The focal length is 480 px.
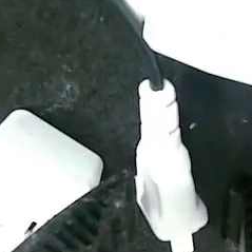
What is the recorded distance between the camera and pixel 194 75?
121mm

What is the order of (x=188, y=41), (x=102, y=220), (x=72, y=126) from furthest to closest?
(x=72, y=126)
(x=102, y=220)
(x=188, y=41)

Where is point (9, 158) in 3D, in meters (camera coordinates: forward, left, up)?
(0.120, 0.028, -0.008)

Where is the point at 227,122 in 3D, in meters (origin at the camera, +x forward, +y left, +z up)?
(0.126, -0.027, 0.001)

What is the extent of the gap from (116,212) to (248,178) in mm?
37

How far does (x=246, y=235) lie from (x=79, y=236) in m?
0.036

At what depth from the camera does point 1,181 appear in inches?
4.73

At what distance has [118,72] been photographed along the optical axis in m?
0.122

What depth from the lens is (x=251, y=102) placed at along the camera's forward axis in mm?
122

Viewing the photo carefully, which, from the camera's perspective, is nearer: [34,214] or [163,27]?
[163,27]

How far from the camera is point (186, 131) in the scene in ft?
0.421

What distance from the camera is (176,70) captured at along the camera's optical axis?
0.396ft

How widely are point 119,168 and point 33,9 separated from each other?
0.048 meters

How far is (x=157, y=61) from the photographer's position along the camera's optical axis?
0.111 m

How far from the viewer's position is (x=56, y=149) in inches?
4.96

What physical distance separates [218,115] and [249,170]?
0.019 metres

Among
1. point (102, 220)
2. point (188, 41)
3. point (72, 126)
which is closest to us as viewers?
point (188, 41)

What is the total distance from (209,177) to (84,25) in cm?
5.4

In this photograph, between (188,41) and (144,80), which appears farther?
(144,80)

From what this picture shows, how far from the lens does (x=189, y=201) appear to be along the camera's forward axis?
0.120 meters

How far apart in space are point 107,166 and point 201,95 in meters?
0.034

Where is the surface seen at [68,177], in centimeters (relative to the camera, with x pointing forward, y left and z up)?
(12.3, 1.5, -1.3)
